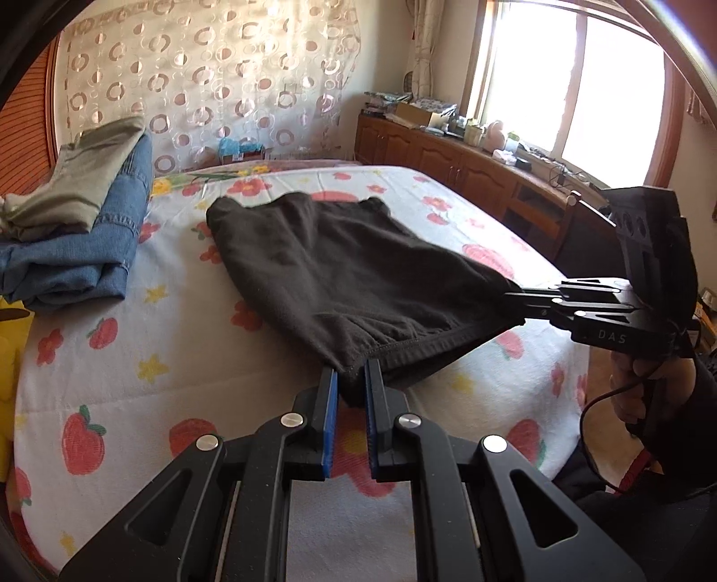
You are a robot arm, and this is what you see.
Give the depth of the spot at pixel (132, 173) relative to the camera. Use a full sentence.
Answer:
From the viewpoint of this photo, the spot at pixel (132, 173) is 20.2 cm away.
At what distance from the camera does the flowered bed sheet at pixel (179, 349) appear? Use a full sentence.
Answer:
The flowered bed sheet at pixel (179, 349) lies at roughly 16.9 cm from the camera.
Find the distance between the spot at pixel (328, 162) and the camera. Tell me briefly.
Answer:
The spot at pixel (328, 162) sits 141.4 cm from the camera.
I wonder if the low wooden cabinet at pixel (471, 166) is further away from the camera than the spot at pixel (515, 477). Write 1 for yes and 0 for no.
Answer:
1
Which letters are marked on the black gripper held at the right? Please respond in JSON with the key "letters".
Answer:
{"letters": "DAS"}
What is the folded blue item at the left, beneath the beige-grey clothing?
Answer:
Folded denim clothing
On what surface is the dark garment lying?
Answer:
The dark garment is lying on a bed covered with a printed white sheet.
